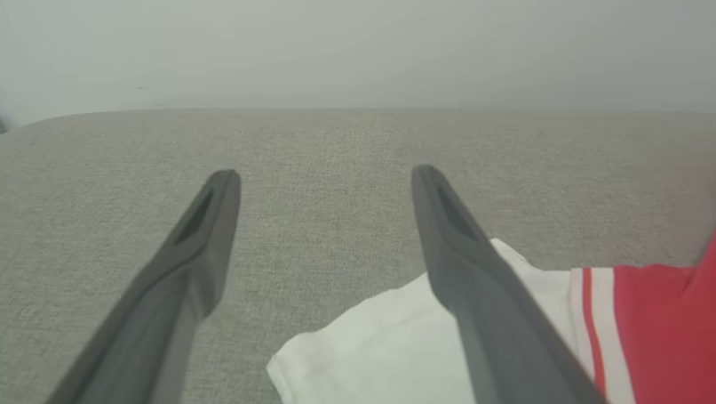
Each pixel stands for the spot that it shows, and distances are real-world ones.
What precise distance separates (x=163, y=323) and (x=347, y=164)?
26.1cm

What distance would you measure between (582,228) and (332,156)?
0.578 ft

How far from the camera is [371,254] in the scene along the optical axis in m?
0.249

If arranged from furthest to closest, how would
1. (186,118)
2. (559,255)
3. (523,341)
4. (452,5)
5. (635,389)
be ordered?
(452,5) → (186,118) → (559,255) → (635,389) → (523,341)

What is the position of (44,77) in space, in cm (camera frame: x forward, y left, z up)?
(64.4, 49.6, 19.4)

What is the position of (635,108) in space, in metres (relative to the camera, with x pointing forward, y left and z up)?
(0.591, -0.383, 0.129)

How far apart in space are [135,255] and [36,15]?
55.8cm

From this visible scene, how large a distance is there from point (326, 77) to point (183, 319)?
0.563 meters

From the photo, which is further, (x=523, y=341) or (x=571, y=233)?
(x=571, y=233)

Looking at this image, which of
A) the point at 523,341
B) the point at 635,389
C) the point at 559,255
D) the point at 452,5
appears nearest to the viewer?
the point at 523,341

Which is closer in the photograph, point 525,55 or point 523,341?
point 523,341

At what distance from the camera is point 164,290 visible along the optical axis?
0.237 ft

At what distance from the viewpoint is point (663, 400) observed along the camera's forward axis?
0.176m

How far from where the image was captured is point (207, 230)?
0.085 metres

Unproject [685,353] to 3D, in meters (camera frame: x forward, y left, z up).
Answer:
(0.187, -0.135, -0.063)

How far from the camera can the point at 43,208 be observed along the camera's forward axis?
29.4 cm

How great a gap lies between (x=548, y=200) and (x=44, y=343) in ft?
0.953

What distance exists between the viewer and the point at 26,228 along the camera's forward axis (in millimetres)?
278

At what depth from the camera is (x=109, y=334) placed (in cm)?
6.5

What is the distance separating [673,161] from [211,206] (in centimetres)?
34.6

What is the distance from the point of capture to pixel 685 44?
1.749ft

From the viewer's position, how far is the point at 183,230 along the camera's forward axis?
0.086 m
